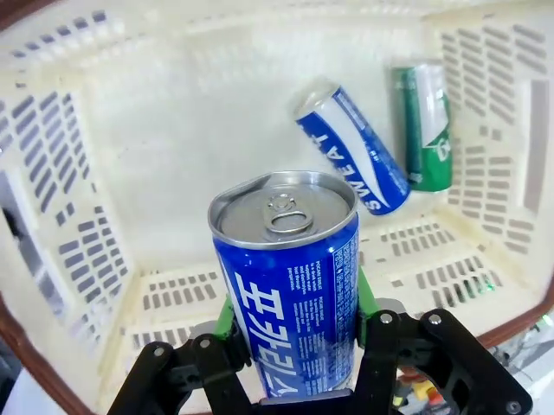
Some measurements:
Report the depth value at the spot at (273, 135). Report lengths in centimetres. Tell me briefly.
Roughly 29.7 centimeters.

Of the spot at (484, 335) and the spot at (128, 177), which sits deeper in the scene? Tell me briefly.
The spot at (128, 177) is further.

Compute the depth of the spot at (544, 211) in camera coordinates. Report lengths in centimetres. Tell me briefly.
Its depth is about 17.9 centimeters.

